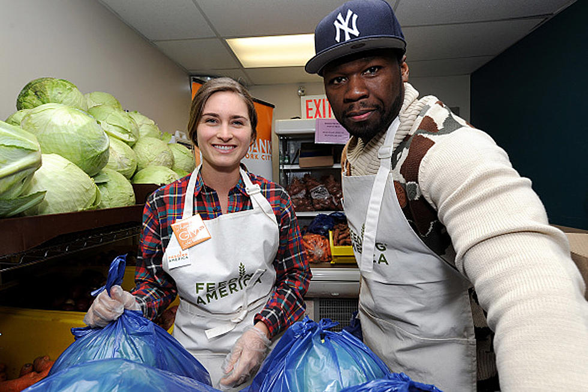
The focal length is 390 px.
which farther the second blue plastic bag seen at (x=131, y=341) or the clear plastic glove seen at (x=245, y=357)	The clear plastic glove.
direct distance the green cabbage seen at (x=69, y=135)–the second blue plastic bag seen at (x=131, y=341)	59 cm.
the spot at pixel (x=83, y=132) → the clear plastic glove seen at (x=245, y=357) length	71 cm.
camera range to the spot at pixel (x=444, y=283)	92 cm.
which farther the spot at pixel (x=14, y=152) or the green cabbage seen at (x=69, y=135)	The green cabbage seen at (x=69, y=135).
true distance the spot at pixel (x=14, y=152) to the spot at pixel (x=405, y=238)	80 cm.
the spot at pixel (x=405, y=238) or the spot at pixel (x=83, y=132) in front	The spot at pixel (x=405, y=238).
